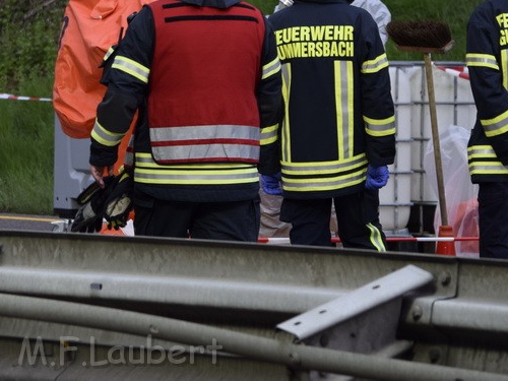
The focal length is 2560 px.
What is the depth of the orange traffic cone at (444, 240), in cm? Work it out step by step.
Endpoints: (446, 224), (446, 255)
True size ≈ 18.7 cm
Size in pixels = 255 - 224 = 31 px
Depth = focal length × true size / size in pixels = 2560 × 18.7 / 31 = 1544.3 cm
